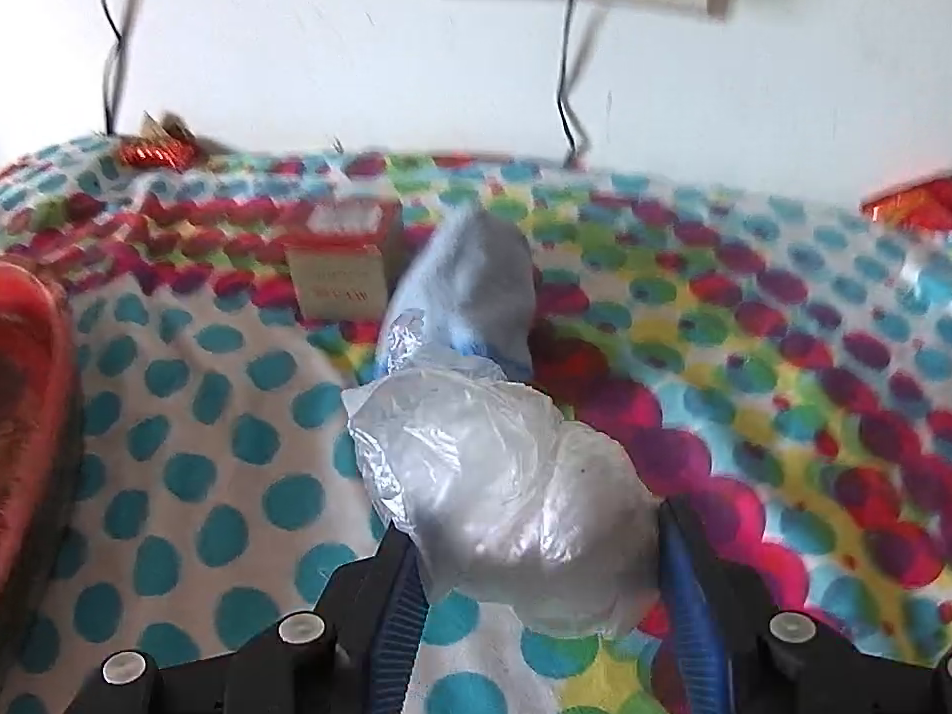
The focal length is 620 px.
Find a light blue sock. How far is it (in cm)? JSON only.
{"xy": [472, 286], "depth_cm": 24.6}
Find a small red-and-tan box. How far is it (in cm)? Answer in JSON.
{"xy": [342, 262], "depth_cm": 26.1}
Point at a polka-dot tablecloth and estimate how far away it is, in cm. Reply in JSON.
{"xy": [198, 476], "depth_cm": 21.8}
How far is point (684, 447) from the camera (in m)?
0.240
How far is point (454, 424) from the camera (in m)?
0.117
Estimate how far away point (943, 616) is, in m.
0.184
